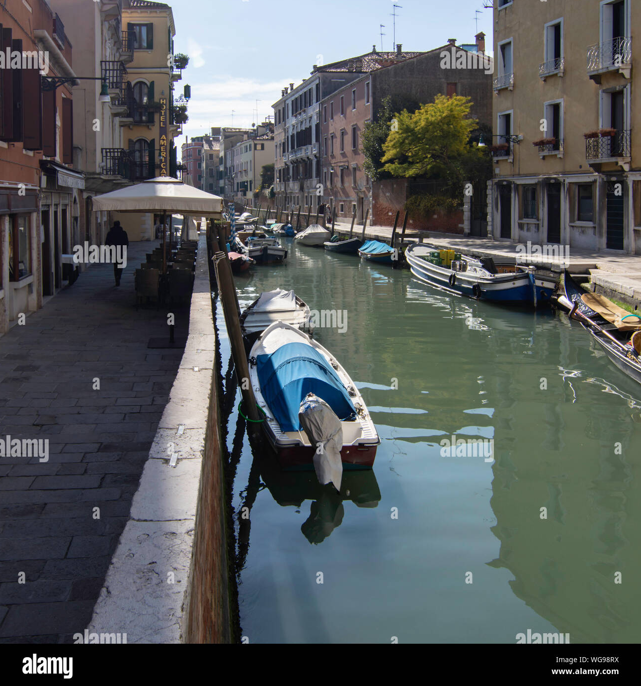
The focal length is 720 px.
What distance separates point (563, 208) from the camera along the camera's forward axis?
70.2ft

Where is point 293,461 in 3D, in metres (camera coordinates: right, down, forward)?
(-0.24, 1.05, 6.42)

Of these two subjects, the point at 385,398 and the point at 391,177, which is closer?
the point at 385,398

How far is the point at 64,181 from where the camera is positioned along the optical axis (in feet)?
39.7

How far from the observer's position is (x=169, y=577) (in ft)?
7.63

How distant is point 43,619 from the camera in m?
3.15

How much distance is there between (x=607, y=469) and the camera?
6993mm

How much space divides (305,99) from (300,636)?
51.7 metres

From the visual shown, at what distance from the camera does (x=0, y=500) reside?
4332 millimetres

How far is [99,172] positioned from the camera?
1851cm

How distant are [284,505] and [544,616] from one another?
8.09ft

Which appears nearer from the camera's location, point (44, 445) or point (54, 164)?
point (44, 445)

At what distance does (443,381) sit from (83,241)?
11.1m

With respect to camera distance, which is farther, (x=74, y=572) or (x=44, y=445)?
(x=44, y=445)

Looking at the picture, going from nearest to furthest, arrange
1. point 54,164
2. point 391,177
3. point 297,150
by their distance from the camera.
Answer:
1. point 54,164
2. point 391,177
3. point 297,150

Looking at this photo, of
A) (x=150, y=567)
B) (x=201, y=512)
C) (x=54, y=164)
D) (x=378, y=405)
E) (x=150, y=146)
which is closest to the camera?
(x=150, y=567)

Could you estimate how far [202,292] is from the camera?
10461 mm

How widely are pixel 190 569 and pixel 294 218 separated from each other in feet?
171

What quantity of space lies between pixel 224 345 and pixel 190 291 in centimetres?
162

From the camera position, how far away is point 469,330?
47.3 ft

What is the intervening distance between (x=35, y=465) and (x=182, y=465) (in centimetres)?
199

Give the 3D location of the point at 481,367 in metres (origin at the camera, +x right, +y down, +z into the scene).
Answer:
(2.50, 0.38, 11.24)
